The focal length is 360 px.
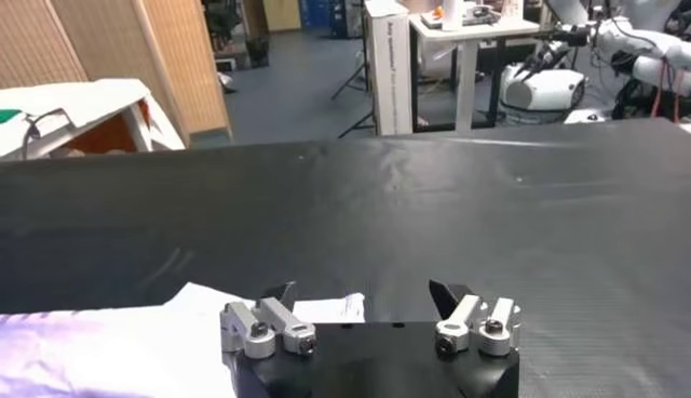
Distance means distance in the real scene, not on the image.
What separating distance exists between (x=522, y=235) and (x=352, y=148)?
26.7 cm

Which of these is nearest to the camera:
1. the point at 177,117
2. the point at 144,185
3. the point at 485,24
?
the point at 144,185

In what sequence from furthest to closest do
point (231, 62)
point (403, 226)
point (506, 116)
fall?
point (231, 62) → point (506, 116) → point (403, 226)

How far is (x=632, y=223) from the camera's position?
32.9cm

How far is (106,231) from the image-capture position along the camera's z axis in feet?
1.332

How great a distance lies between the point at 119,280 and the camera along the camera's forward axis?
1.104 ft

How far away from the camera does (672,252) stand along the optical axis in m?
0.296

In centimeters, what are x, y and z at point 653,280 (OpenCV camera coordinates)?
(23.9, 5.9, 27.4)

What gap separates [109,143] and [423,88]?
263.2 cm

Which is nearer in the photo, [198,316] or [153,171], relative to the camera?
[198,316]

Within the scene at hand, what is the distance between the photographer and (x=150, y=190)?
1.559ft

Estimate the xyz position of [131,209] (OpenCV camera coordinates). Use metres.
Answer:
(-0.271, 0.005, 0.441)

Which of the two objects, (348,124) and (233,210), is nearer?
(233,210)

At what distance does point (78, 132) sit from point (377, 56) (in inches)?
33.97

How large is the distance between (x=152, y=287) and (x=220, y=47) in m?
5.471

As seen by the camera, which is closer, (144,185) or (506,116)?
(144,185)

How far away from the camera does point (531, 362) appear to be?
230 millimetres

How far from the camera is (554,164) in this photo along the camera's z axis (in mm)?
426

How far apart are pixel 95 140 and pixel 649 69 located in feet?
6.917

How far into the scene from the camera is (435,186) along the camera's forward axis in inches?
16.32

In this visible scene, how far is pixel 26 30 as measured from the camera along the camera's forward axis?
6.061 feet

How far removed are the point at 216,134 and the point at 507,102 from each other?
2.187 m

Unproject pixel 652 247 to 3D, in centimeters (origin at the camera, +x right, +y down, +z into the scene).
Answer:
(26.3, 3.6, 30.3)
